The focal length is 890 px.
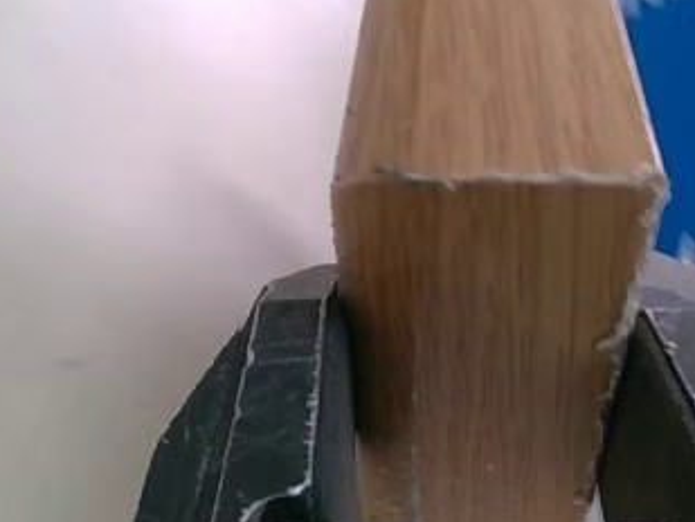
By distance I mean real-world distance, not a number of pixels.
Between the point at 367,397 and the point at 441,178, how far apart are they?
0.03 meters

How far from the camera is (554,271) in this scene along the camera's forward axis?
8.0 cm

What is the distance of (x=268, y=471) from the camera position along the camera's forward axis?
6.6 centimetres

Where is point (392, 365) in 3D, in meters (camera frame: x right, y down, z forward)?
(0.005, 0.011, 0.090)

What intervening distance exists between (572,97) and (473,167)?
0.01 meters

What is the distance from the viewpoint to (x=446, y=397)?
9.1 centimetres

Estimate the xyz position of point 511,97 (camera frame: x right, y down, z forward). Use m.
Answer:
(0.016, -0.015, 0.083)

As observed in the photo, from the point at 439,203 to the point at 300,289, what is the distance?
0.02m

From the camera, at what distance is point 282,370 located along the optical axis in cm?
7.9

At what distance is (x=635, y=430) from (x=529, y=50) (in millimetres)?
39

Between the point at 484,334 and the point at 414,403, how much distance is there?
0.01 meters

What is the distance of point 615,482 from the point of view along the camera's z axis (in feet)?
0.29

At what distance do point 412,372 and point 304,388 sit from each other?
0.02m

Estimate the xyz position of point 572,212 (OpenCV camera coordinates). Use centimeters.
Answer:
(2.0, -0.4, 7.7)

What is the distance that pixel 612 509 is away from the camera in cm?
8.9

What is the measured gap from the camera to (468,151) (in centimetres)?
7.9

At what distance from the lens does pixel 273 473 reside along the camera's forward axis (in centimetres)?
6.5

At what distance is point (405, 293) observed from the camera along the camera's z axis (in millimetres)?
84
